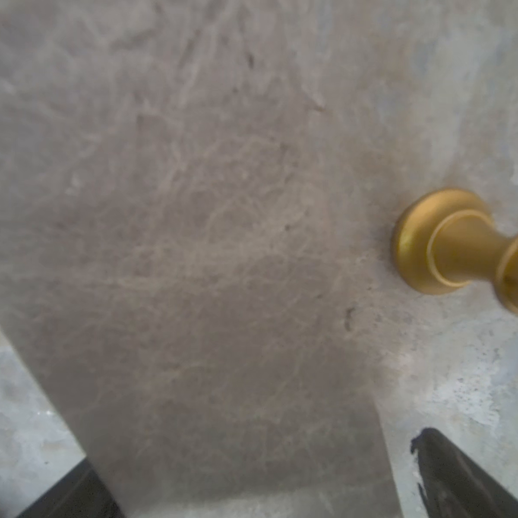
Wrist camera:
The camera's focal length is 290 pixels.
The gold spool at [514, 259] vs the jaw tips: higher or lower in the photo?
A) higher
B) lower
A) higher

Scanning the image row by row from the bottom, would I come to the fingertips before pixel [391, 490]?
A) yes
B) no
B) no

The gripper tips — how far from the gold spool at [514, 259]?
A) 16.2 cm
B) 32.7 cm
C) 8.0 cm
C) 8.0 cm

